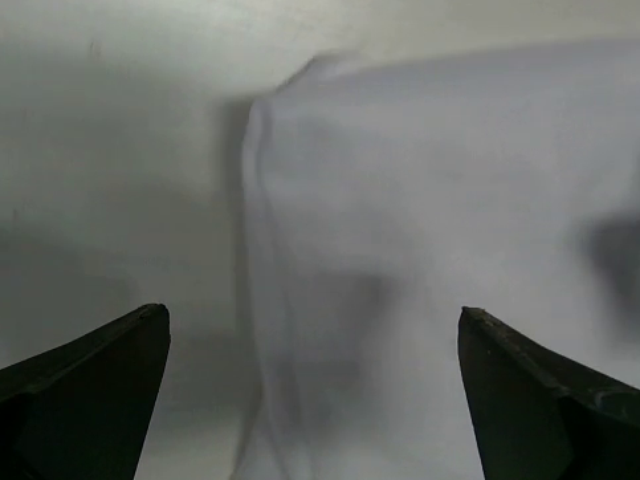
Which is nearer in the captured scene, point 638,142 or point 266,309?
point 266,309

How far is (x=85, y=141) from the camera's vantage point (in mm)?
157

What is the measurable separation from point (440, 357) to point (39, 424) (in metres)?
0.18

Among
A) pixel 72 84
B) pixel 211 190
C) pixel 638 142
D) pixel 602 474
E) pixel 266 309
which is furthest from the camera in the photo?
pixel 638 142

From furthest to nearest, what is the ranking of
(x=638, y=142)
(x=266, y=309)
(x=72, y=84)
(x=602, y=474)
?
(x=638, y=142) → (x=266, y=309) → (x=72, y=84) → (x=602, y=474)

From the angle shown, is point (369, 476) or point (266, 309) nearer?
point (266, 309)

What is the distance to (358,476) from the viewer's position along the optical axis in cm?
24.1

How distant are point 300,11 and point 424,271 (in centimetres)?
10.9

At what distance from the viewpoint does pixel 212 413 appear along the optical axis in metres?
0.20

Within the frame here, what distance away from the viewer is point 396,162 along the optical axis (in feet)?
0.64

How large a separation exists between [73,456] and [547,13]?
0.21m

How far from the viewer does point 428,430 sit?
9.70 inches

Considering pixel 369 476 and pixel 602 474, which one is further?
pixel 369 476

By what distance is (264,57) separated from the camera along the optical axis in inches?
6.55

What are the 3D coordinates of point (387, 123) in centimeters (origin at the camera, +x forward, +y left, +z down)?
(18.7, -2.4, -4.1)

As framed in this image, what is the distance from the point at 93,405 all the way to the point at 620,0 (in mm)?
229

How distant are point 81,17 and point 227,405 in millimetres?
142

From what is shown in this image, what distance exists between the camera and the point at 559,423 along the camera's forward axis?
0.08 meters

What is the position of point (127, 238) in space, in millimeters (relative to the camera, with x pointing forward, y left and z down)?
(171, 63, -1)

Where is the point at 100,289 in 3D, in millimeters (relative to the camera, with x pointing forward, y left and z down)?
(173, 73, 17)

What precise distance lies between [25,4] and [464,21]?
0.14 metres

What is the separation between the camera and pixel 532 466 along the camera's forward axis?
92 mm

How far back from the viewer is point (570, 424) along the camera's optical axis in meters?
0.08
